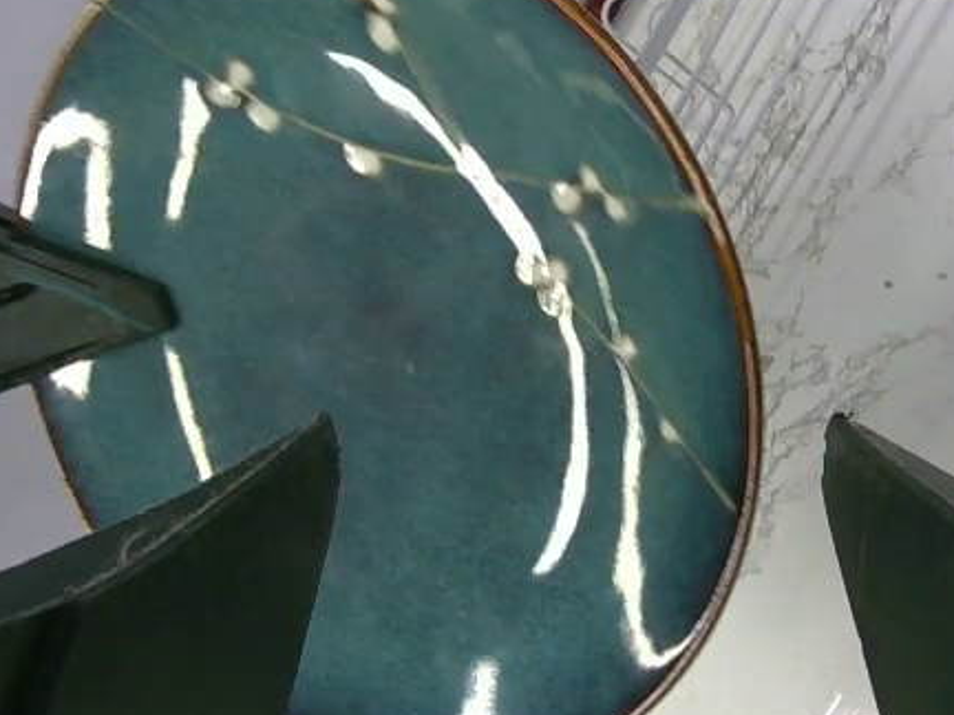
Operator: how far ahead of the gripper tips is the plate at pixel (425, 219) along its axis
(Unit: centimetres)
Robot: 6.5
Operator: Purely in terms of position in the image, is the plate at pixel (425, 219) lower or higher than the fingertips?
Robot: higher
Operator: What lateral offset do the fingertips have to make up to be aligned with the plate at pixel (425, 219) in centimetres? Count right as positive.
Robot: -3.5
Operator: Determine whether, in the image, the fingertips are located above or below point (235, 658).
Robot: above
